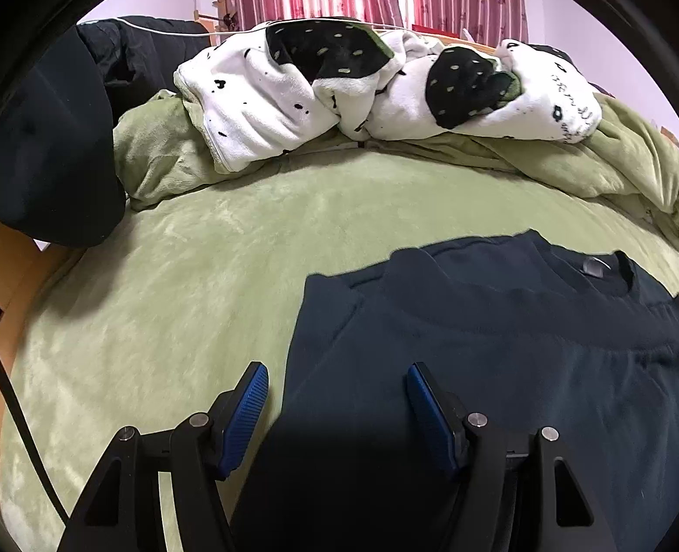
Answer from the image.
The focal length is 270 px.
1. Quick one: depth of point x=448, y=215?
25.0 cm.
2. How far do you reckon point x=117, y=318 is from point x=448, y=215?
33.1 cm.
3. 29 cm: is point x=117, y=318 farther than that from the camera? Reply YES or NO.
NO.
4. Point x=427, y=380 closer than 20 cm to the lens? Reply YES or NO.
YES.
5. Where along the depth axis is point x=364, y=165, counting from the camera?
34.1 cm.
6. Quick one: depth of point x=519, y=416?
9.5 cm.
